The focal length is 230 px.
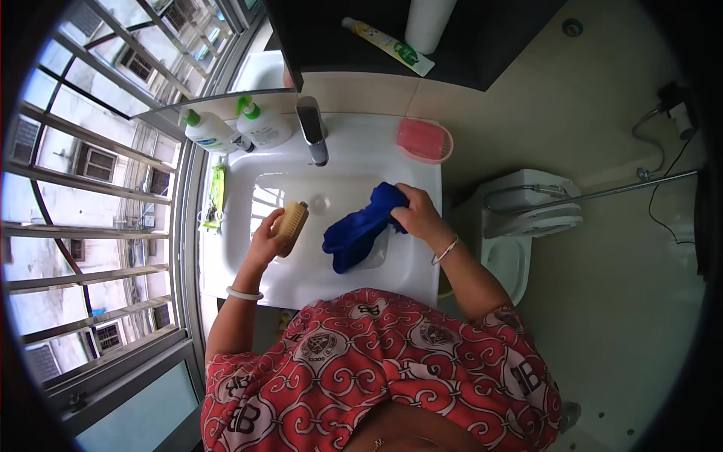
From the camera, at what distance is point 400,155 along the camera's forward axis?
517 mm

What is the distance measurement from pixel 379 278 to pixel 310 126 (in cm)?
37.3

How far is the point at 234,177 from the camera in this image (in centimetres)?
52.7

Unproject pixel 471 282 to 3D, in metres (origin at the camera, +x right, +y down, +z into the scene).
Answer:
(0.191, 0.103, 0.351)

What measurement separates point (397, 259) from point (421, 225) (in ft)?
0.712

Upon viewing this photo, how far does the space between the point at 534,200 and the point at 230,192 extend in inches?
38.27

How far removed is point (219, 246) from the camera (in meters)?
0.503

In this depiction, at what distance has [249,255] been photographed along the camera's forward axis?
402mm

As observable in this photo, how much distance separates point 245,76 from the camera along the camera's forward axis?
52.3cm

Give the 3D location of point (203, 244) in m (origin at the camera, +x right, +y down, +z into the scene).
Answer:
(-0.400, 0.057, 0.505)

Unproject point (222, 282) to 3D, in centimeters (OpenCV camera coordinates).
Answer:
(-34.3, 15.4, 49.9)

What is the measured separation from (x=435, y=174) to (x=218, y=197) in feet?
1.766

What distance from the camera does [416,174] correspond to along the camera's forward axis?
0.526 m

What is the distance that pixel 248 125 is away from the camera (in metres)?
0.417

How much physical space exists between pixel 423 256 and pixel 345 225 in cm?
19.4

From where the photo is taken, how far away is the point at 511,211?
0.800 meters

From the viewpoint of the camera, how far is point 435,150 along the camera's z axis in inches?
19.60

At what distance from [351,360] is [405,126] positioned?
1.537 feet
